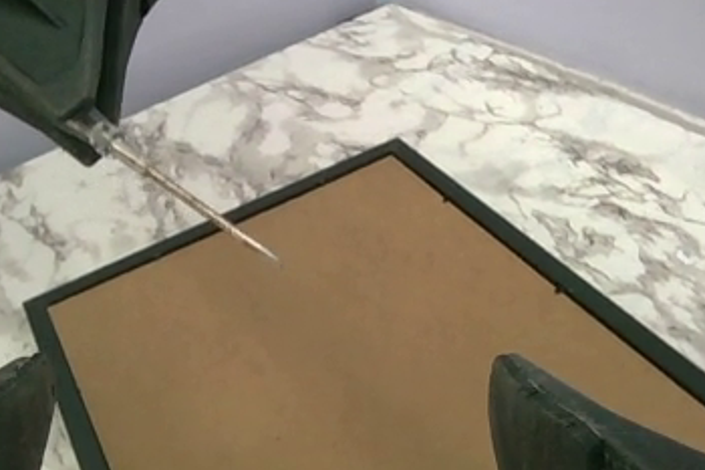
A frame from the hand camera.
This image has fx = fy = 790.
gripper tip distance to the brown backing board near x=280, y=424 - 33.5 cm
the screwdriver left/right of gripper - left
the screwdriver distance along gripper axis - 9.7 cm
